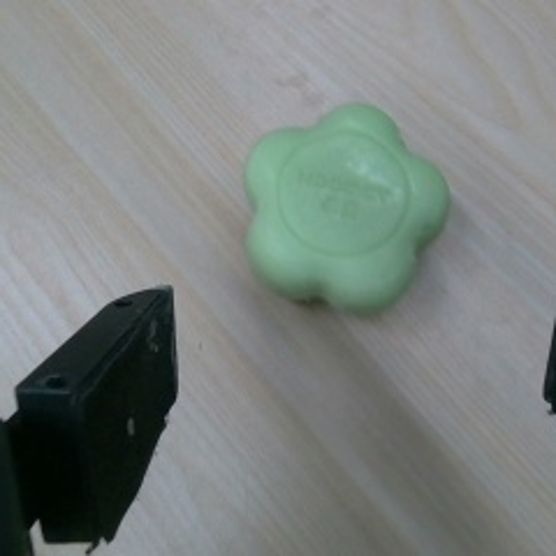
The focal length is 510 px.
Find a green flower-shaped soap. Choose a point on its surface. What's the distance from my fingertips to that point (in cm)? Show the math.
Where the fingertips would meet: pixel (351, 307), depth ≈ 11.2 cm
Green flower-shaped soap: pixel (348, 198), depth ≈ 14.6 cm
Ahead = object depth − fingertip depth = 14.6 − 11.2 = 3.4 cm
Right of the fingertips ≈ 0.2 cm
Down from the fingertips ≈ -2.9 cm
Distance = √(ahead² + right² + down²) = √(3.4² + 0.2² + (-2.9)²) = 4.5 cm
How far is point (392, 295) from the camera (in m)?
0.145
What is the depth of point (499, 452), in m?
0.162
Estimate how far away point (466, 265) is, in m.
0.175
